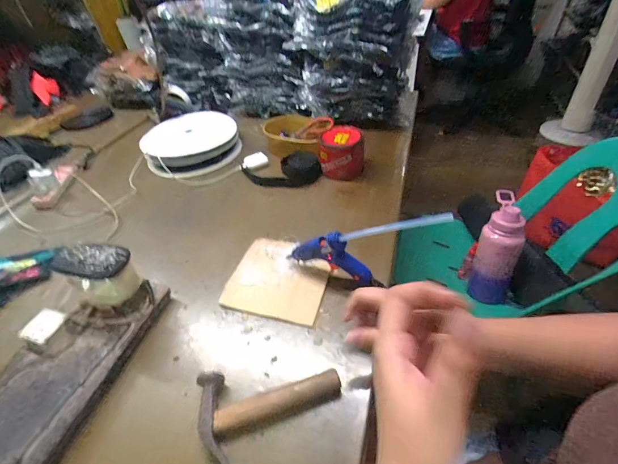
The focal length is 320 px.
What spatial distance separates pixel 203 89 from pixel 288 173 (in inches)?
23.15

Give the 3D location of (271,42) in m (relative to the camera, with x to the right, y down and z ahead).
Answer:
(-0.103, -0.527, 0.902)

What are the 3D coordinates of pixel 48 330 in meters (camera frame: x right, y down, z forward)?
(-0.367, 0.139, 0.457)

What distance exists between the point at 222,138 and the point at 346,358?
2.290 ft

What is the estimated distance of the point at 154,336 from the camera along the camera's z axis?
48.3 cm

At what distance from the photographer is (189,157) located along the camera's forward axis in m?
0.836

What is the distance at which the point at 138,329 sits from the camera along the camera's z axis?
0.474 meters

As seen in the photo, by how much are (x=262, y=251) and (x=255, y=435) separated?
299 mm

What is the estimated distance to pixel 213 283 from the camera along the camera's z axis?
2.599 feet

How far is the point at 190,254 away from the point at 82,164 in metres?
0.460

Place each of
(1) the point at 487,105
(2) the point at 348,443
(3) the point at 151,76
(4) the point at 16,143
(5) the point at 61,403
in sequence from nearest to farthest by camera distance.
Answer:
(2) the point at 348,443
(5) the point at 61,403
(4) the point at 16,143
(3) the point at 151,76
(1) the point at 487,105

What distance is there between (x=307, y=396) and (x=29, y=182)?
823 millimetres

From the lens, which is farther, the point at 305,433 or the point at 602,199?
the point at 602,199

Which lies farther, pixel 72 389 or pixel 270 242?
pixel 270 242

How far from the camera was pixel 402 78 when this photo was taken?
83.4 cm

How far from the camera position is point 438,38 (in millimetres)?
1896

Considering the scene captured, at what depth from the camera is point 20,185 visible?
77.1 cm

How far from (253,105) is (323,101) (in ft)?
0.884

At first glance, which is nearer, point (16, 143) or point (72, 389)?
point (72, 389)

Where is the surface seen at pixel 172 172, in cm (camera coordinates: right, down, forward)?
(-33.5, -14.6, 79.3)

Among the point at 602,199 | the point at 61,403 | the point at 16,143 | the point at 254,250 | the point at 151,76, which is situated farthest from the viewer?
the point at 602,199

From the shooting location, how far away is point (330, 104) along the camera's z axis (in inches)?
36.58

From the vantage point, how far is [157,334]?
1.592 ft
